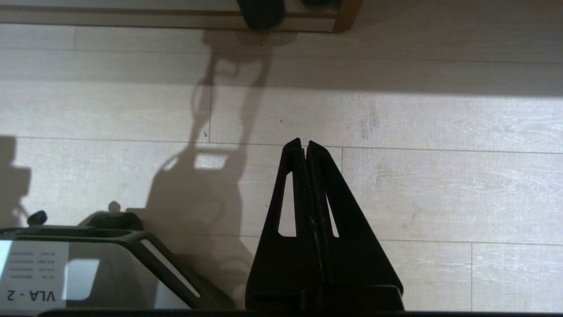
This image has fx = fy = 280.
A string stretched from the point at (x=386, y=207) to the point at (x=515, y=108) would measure 14.3 in.
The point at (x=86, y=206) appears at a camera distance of 24.0 in.
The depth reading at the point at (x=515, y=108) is 24.3 in.
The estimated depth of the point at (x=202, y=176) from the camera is 24.1 in.
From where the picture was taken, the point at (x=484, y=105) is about 24.3 in away.
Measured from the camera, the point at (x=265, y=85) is 24.4 in away.
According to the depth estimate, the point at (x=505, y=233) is 23.9 in from the camera.
